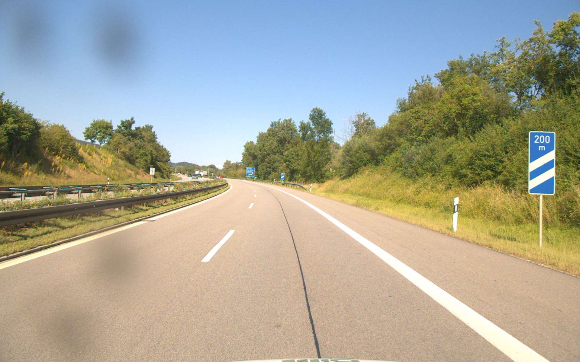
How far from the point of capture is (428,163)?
3473cm

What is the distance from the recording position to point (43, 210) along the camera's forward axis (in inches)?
466

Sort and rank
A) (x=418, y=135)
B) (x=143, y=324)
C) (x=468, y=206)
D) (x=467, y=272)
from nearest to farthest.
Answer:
(x=143, y=324)
(x=467, y=272)
(x=468, y=206)
(x=418, y=135)

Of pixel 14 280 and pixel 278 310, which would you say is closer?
pixel 278 310

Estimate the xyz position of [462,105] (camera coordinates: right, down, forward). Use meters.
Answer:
(12.18, -5.00, 35.38)

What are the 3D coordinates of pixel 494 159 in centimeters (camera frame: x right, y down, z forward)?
(985, -87, 2407)

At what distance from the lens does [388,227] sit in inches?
630

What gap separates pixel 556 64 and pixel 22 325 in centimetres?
3108

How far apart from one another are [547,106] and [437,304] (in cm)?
2192

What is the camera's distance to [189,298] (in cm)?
634

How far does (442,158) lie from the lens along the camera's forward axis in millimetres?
32470

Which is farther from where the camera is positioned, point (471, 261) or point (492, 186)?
point (492, 186)

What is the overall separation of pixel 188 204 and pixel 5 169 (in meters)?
25.5

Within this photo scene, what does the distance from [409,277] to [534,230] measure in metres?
9.79

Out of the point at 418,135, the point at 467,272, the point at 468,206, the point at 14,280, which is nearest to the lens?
the point at 14,280

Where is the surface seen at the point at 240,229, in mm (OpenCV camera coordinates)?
(-1718, 1526, 15306)

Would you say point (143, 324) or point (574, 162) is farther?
point (574, 162)

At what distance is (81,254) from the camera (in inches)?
398

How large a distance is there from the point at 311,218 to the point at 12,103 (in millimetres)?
40091

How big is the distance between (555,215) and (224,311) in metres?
13.3

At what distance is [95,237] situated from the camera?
13.2m

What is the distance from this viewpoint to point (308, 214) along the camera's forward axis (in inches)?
840

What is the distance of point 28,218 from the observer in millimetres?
11235
